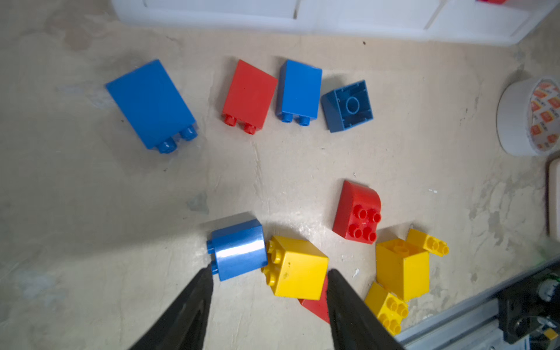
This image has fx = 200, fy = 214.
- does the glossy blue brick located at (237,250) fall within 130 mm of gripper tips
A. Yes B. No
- A
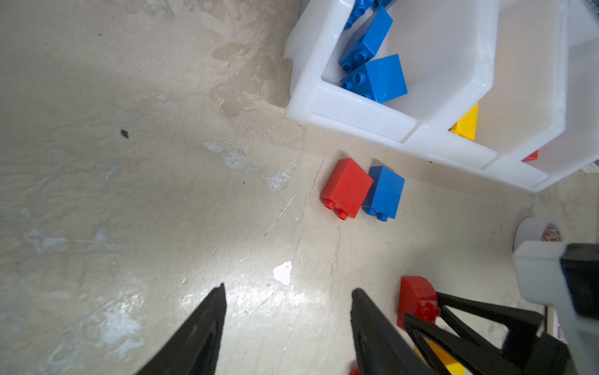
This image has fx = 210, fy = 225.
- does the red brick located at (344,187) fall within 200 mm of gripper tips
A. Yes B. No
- A
